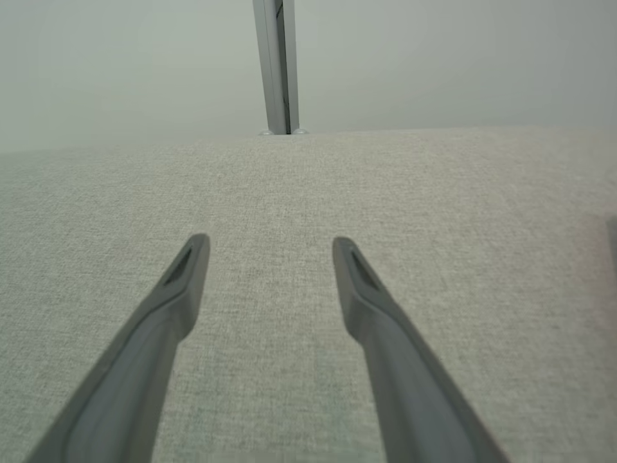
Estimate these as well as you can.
The estimated depth of the surface at column 599, row 377 from the camera is 13.9 cm.
The estimated depth of the surface at column 10, row 131 from the camera is 65.9 cm.
The estimated depth of the surface at column 527, row 207 from the camera is 22.4 cm.
The estimated depth of the surface at column 434, row 311 from the camera is 16.2 cm.
